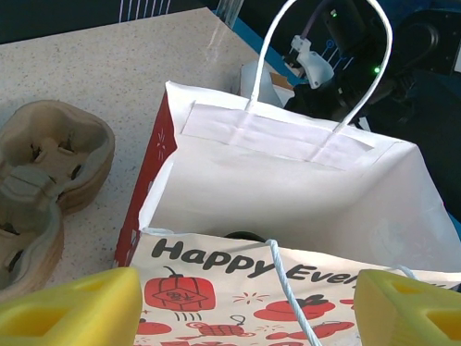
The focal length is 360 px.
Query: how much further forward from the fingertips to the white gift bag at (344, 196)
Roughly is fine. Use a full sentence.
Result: The gripper's remaining advance to be level with the white gift bag at (344, 196) is 9 in.
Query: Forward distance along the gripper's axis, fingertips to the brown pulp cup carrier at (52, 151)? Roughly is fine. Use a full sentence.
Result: The forward distance from the fingertips along the tool axis to the brown pulp cup carrier at (52, 151) is 11 in.
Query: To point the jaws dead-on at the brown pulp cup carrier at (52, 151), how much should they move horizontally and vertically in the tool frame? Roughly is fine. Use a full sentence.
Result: In the gripper's own frame, pointing the fingers straight at the brown pulp cup carrier at (52, 151) calls for a shift of 9 in left and 4 in down.
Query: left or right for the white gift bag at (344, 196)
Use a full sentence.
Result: To bring the tool in line with the white gift bag at (344, 196), nudge it right.
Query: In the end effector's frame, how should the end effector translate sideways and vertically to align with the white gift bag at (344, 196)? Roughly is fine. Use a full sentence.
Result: The in-plane displacement from the gripper axis to the white gift bag at (344, 196) amounts to 4 in right and 5 in down.
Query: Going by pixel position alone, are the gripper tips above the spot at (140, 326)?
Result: Yes.
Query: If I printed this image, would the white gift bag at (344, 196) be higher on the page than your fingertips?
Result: Yes.
